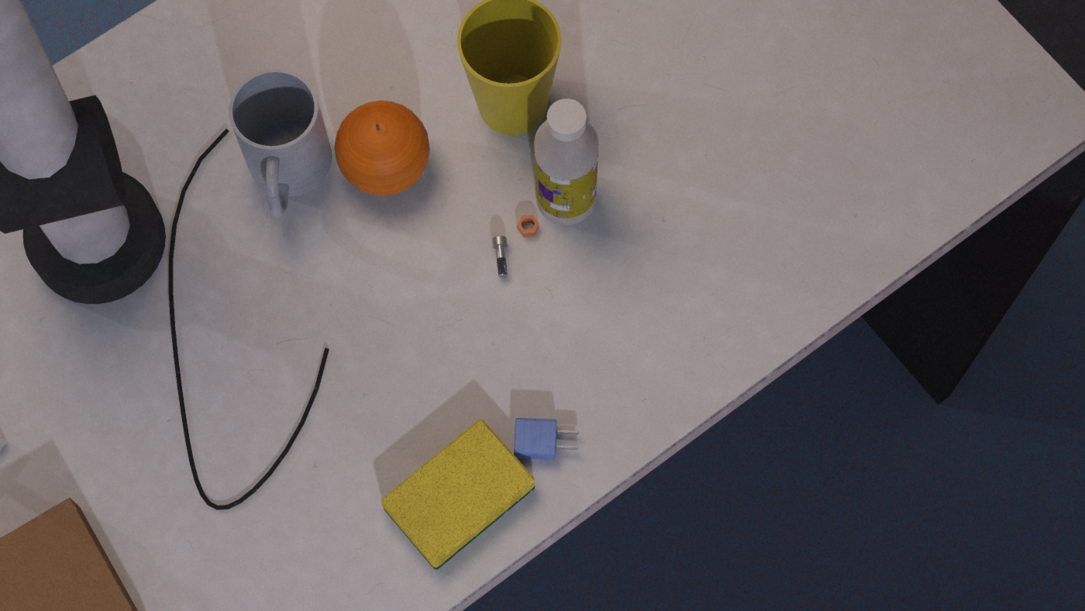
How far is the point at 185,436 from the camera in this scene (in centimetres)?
144.1

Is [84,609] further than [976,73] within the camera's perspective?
No

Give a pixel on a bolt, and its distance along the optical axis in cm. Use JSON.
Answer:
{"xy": [501, 255], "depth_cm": 148.5}

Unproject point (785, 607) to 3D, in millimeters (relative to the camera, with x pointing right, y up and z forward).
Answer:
(296, -367, 2188)

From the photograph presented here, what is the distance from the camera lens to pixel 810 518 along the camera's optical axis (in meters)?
2.226

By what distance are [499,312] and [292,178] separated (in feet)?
0.667

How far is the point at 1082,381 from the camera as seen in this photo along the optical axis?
2.284 metres

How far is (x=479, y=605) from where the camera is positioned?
7.193 feet

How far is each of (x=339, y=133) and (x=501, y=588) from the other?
2.888ft

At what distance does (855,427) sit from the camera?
89.21 inches

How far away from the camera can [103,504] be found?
1.426 m

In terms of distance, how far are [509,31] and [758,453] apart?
36.11 inches

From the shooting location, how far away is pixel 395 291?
58.51 inches

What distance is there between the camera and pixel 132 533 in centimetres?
141.7

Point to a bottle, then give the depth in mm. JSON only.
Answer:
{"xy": [566, 163], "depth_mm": 1399}

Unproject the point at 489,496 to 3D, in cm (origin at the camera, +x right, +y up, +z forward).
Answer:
(-4.1, -14.9, 140.0)

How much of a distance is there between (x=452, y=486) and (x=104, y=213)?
0.346 metres

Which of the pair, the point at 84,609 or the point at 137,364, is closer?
the point at 84,609

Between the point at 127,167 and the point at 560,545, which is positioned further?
the point at 560,545
